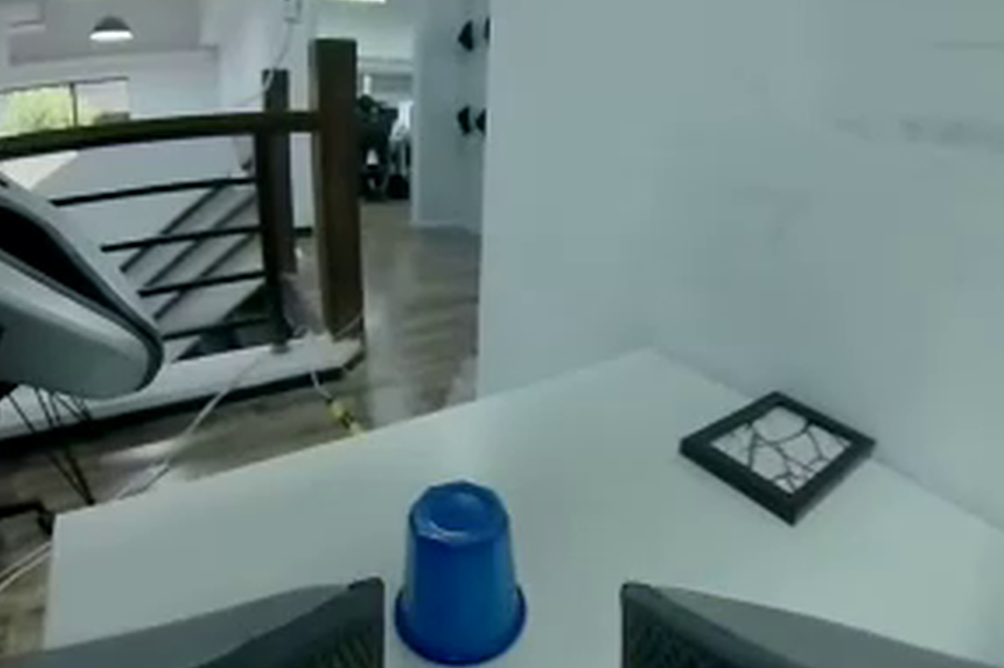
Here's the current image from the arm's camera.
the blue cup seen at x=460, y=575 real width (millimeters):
54
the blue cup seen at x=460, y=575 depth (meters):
0.24
